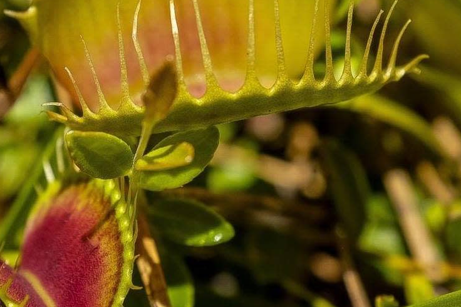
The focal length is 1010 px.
Q1. From the camera, how far is the brown twig near (413, 221)?
A1. 86 mm.

Q2. Calculate the distance from point (99, 25) to the brown twig near (413, 221).
A2. Roughly 36 mm.

Q3. distance from camera to point (330, 223)?
A3. 89 mm.

